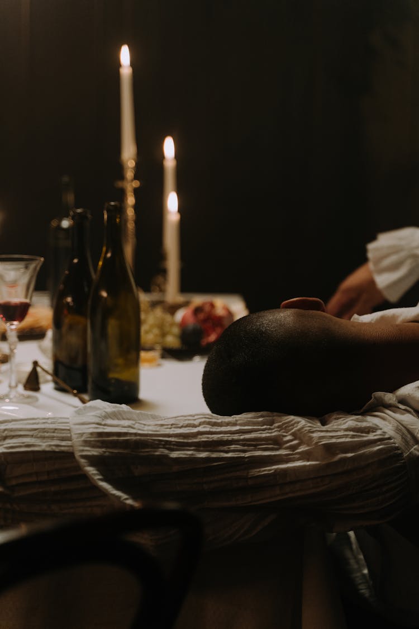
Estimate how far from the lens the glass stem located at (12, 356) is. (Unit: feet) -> The glass stem located at (12, 356) appears at a camera distance of 4.5 feet.
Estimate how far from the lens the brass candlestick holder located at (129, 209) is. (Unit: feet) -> The brass candlestick holder located at (129, 209) appears at a camera distance of 6.2 feet.
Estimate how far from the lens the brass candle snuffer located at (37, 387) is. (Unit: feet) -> The brass candle snuffer located at (37, 387) appears at a camera distance of 4.7 feet.
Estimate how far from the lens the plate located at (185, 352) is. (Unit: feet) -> The plate located at (185, 352) appears at a camera distance of 5.5 feet.
